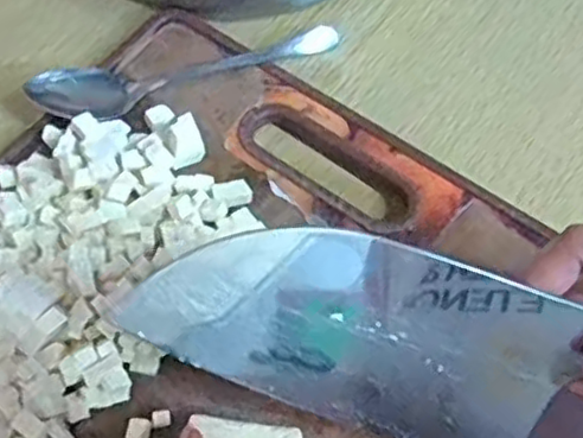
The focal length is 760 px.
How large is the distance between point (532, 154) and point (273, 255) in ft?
0.79

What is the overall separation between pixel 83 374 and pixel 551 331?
0.679ft

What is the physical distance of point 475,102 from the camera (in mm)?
470

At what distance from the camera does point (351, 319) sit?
0.927 ft

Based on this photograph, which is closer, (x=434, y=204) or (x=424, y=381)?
(x=424, y=381)

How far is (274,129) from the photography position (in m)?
0.46

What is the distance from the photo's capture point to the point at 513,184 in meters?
0.44

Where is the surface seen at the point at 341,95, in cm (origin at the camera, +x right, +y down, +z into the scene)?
(3.1, -7.6, 46.9)

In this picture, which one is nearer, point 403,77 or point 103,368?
point 103,368

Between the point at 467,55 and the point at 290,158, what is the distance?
5.41 inches

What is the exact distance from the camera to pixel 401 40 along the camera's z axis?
48.8 cm

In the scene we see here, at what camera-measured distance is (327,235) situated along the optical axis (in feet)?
0.88

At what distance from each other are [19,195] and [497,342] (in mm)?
250

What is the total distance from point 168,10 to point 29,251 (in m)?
0.19

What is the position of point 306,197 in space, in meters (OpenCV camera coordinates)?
(0.008, -0.012, 0.417)

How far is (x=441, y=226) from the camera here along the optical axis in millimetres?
405

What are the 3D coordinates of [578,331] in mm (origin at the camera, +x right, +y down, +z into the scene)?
(108, 42, 281)

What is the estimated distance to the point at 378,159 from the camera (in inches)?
16.89

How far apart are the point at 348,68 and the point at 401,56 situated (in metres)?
0.04

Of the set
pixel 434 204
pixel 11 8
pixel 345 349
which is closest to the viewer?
pixel 345 349

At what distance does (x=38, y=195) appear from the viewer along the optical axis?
39.3cm

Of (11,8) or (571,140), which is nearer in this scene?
(571,140)

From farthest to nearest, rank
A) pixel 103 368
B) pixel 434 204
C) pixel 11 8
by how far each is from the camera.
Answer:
pixel 11 8 → pixel 434 204 → pixel 103 368
